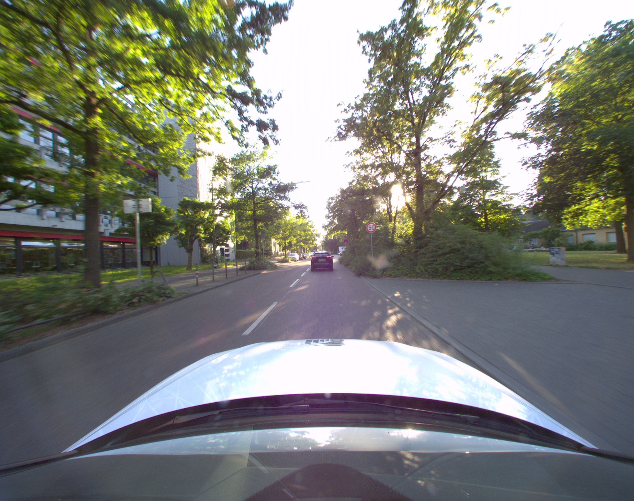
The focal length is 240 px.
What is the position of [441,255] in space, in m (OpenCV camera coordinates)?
(5.60, 0.27, 11.06)

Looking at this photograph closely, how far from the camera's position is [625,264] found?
12.1 meters

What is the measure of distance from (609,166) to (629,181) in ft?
9.04

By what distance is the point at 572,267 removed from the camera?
12128 mm

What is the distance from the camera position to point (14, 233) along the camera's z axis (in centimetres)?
1607

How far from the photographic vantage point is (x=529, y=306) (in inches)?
219

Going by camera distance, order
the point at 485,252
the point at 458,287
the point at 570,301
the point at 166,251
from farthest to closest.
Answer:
1. the point at 166,251
2. the point at 485,252
3. the point at 458,287
4. the point at 570,301

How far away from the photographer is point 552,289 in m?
7.23

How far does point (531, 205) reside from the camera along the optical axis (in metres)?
15.5

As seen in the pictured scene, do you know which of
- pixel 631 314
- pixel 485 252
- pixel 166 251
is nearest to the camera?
pixel 631 314

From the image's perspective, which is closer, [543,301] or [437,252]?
[543,301]

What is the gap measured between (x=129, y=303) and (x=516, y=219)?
31302mm

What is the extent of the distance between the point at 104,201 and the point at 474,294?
455 inches

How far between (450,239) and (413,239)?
2.64 meters

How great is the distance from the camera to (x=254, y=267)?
69.6ft

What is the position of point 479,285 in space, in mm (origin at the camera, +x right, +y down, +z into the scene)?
(5687, 1298, 8562)

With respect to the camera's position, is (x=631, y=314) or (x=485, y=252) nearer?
(x=631, y=314)

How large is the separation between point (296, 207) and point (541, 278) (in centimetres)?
1836

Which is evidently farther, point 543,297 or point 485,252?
point 485,252

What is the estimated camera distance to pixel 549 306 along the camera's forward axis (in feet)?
17.7

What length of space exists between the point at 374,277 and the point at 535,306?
7.44 metres

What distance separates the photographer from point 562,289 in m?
7.11

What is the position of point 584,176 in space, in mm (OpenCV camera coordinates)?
(15306, -4177, 13780)
